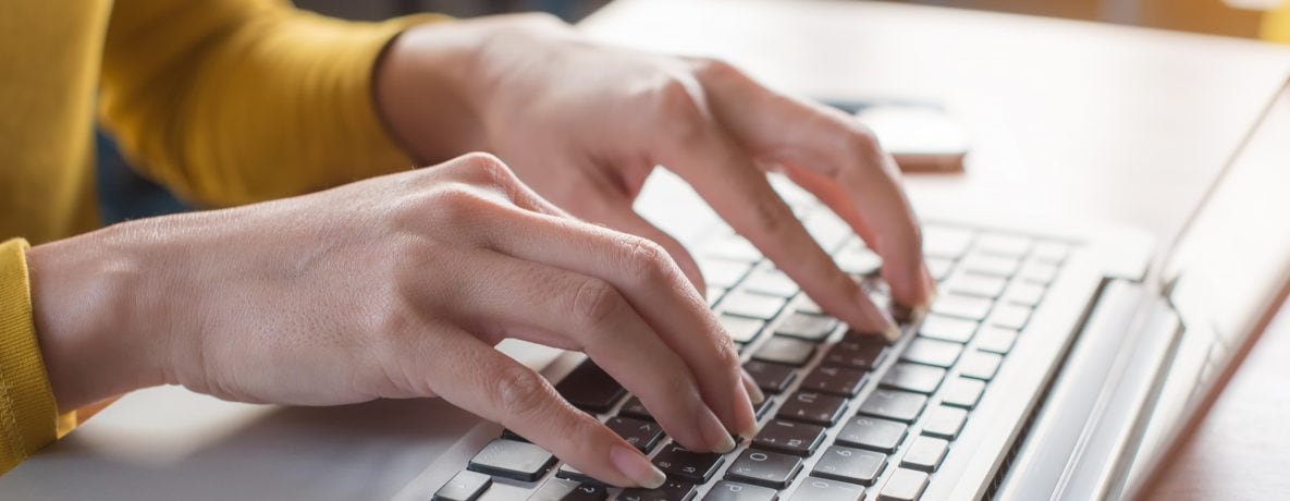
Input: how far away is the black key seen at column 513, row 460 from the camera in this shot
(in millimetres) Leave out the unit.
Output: 536
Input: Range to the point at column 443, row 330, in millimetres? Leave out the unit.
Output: 544
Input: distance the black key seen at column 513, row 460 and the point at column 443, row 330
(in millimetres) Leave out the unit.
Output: 39
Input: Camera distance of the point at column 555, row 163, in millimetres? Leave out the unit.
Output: 707
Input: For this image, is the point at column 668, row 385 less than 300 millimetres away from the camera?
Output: No
